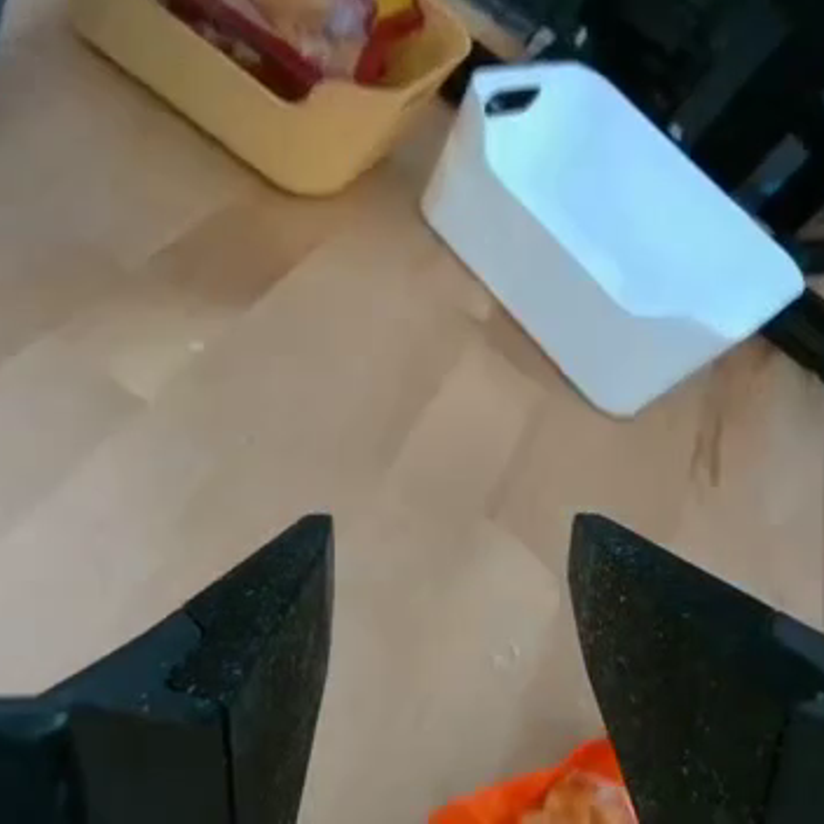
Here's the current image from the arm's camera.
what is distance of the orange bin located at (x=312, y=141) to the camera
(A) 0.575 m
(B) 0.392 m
(B) 0.392 m
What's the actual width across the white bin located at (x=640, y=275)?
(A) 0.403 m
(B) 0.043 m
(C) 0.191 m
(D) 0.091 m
(C) 0.191 m
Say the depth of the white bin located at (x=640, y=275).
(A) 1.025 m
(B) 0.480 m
(B) 0.480 m
